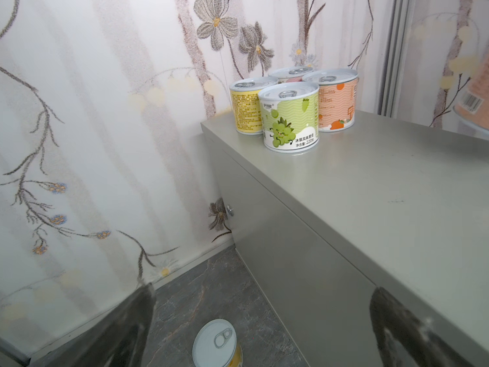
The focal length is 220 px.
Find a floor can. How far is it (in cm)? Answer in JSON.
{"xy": [289, 101], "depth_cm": 23.9}
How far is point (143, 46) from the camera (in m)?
0.403
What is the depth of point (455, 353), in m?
0.061
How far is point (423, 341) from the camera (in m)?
0.064
